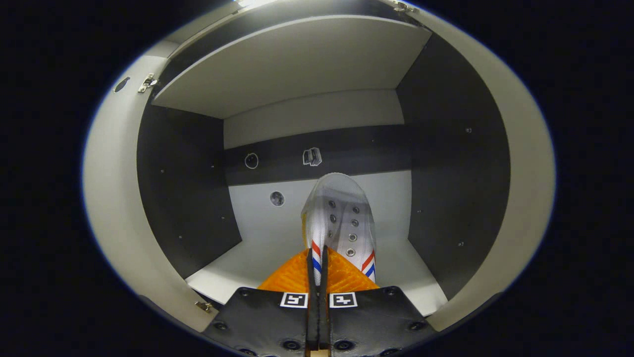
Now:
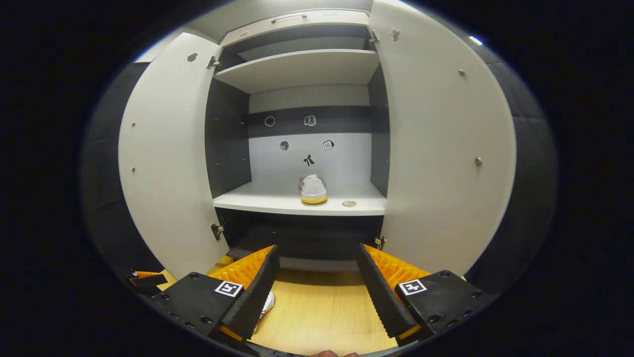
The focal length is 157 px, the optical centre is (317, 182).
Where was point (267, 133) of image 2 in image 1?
[251, 178]
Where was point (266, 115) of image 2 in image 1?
[246, 151]
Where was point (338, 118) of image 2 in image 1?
[358, 149]
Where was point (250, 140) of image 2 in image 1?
[231, 188]
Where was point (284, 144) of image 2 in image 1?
[276, 195]
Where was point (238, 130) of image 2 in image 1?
[207, 177]
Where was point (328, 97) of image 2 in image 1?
[337, 115]
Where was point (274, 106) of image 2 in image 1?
[256, 136]
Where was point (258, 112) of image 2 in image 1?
[237, 146]
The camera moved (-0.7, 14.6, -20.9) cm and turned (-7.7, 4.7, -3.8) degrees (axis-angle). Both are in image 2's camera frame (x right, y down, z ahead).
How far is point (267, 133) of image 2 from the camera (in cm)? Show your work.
In image 1: (251, 178)
Lens distortion: too large to triangulate
Estimated depth ≈ 58.2 cm
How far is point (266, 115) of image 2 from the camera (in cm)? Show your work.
In image 1: (246, 151)
Lens distortion: too large to triangulate
Estimated depth ≈ 56.3 cm
